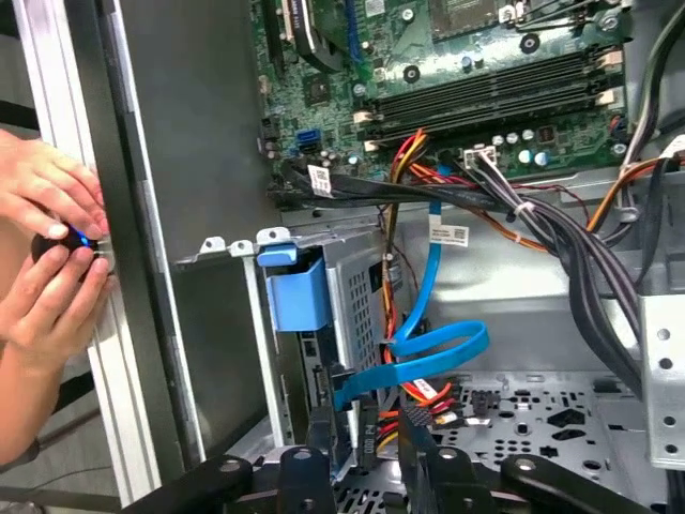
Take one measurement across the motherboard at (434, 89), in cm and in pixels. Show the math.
Actual size ≈ 24.5 cm
Edge pixels: (259, 89), (624, 89)
Apparent size = 624 - 259 = 365 px
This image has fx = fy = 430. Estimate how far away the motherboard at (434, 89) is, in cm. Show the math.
Depth = focal length * actual size / apparent size = 430 * 24.5 / 365 = 28.9 cm
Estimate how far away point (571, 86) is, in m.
0.252
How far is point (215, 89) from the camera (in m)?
0.278
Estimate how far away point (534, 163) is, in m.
0.268
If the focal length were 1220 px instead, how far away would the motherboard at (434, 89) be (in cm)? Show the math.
Depth = focal length * actual size / apparent size = 1220 * 24.5 / 365 = 81.9 cm
